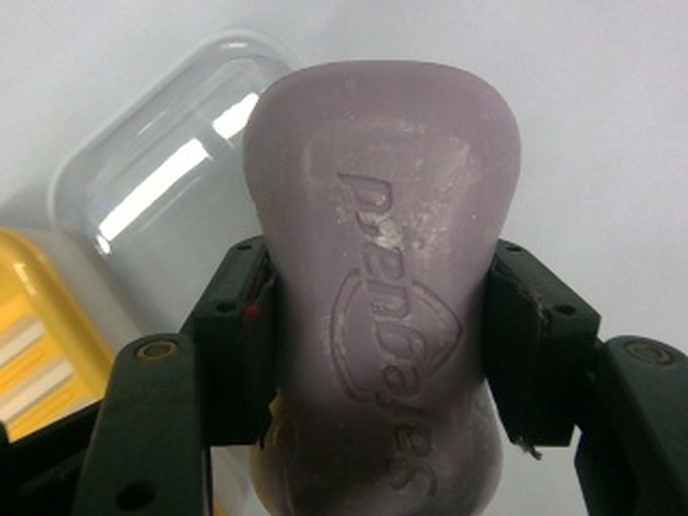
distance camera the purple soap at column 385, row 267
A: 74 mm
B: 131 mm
A: 74 mm
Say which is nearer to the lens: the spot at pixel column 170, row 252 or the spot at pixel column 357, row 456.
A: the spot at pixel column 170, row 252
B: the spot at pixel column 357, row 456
B: the spot at pixel column 357, row 456
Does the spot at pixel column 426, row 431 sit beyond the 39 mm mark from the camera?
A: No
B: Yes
B: Yes
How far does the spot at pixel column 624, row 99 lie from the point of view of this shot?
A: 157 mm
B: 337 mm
A: 157 mm
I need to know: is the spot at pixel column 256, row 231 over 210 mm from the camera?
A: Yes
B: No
B: No
